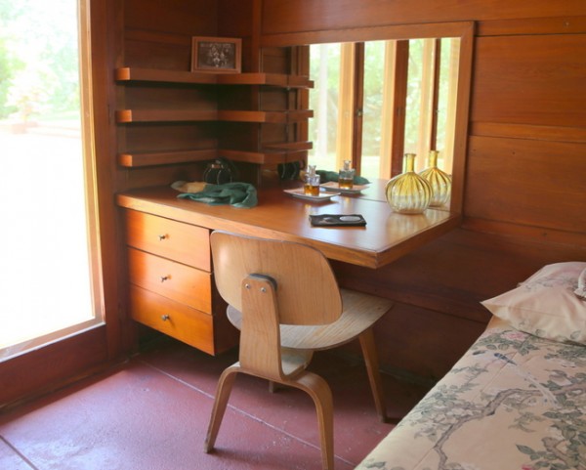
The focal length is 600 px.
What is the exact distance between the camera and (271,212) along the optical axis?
2092 mm

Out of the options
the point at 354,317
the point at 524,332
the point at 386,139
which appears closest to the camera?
the point at 524,332

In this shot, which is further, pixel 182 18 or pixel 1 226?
pixel 182 18

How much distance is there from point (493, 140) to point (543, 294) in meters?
0.61

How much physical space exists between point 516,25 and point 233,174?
1.28m

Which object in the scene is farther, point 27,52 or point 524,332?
point 27,52

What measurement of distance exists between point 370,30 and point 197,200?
34.8 inches

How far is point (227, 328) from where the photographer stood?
228 centimetres

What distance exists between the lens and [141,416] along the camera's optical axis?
2.16 m

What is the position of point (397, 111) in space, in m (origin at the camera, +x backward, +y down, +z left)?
(-2.32, -0.48, -0.41)

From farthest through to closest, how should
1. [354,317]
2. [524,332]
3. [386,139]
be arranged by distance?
[386,139] → [354,317] → [524,332]

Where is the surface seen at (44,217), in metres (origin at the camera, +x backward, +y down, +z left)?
(-2.27, -0.07, 0.94)

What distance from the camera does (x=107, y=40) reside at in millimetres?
2283

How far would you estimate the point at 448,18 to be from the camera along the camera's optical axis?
198cm

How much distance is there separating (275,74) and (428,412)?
165 centimetres

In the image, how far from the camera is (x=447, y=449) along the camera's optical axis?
1.09m

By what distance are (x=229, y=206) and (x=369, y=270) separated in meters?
0.66

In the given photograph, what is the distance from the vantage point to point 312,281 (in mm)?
1569

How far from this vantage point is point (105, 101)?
2324 mm

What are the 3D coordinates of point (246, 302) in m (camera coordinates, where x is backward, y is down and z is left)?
(-1.67, 0.19, 0.13)

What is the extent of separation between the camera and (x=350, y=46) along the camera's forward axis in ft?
7.77

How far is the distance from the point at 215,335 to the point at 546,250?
3.91 feet
